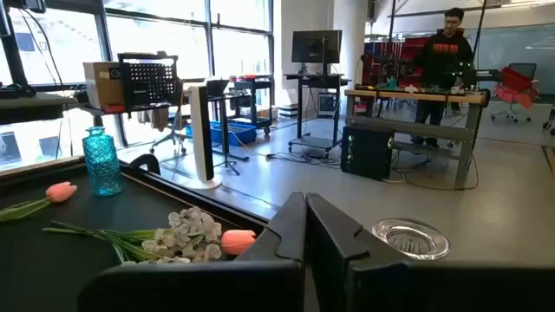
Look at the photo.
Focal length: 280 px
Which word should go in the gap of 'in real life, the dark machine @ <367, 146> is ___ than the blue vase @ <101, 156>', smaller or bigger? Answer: bigger
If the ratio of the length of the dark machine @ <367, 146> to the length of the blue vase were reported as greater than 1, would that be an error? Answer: no
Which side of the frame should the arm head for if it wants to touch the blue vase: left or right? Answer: left
